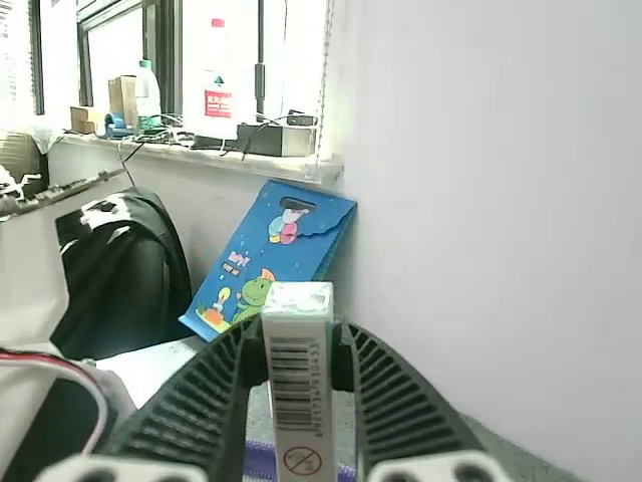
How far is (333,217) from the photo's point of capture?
0.646 metres

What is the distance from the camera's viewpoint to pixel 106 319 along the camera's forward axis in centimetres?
78.9

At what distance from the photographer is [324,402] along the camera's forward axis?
0.123m

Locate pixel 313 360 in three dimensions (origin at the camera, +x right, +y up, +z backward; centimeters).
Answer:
(-0.5, -3.1, -11.8)

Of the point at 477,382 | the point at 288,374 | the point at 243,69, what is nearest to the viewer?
the point at 288,374

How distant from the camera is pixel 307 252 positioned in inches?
24.96

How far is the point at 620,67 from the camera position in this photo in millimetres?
396

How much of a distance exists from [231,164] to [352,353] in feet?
2.607

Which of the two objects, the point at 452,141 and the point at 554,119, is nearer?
the point at 554,119

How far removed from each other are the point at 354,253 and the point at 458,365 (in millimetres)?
207

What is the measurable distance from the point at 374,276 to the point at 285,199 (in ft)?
0.667

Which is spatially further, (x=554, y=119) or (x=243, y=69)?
(x=243, y=69)

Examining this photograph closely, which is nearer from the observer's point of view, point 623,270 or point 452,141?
point 623,270

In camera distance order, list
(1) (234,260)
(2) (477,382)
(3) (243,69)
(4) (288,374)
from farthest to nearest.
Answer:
(3) (243,69), (1) (234,260), (2) (477,382), (4) (288,374)

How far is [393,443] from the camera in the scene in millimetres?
82

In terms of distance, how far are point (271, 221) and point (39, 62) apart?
5.649ft

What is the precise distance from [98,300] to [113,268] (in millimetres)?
61

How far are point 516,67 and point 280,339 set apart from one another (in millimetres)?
453

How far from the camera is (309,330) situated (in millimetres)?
115

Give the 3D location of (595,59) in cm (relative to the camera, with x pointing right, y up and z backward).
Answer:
(24.0, 16.5, -41.1)

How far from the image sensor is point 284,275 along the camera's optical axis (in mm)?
631

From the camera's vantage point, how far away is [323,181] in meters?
0.678

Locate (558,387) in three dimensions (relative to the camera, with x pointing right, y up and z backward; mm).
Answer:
(225, -143, -449)
